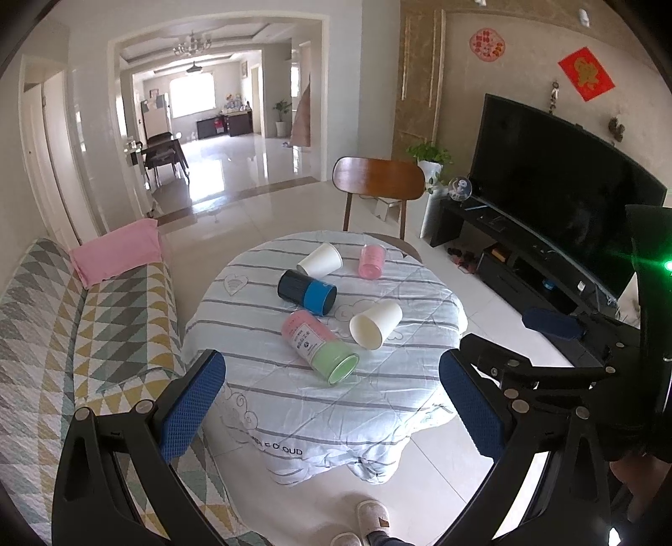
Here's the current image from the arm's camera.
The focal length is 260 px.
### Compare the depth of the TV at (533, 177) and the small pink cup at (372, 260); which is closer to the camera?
Out of the TV at (533, 177) and the small pink cup at (372, 260), closest to the camera is the small pink cup.

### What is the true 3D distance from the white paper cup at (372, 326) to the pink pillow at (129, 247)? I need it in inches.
Going straight from the white paper cup at (372, 326) to the pink pillow at (129, 247) covers 54.2 in.

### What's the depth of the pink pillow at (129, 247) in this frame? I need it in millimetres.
The depth of the pink pillow at (129, 247) is 1102 mm.

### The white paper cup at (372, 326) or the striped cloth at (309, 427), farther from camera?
Depth comparison of the white paper cup at (372, 326) and the striped cloth at (309, 427): the farther is the white paper cup.

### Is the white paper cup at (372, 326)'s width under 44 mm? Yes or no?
No.

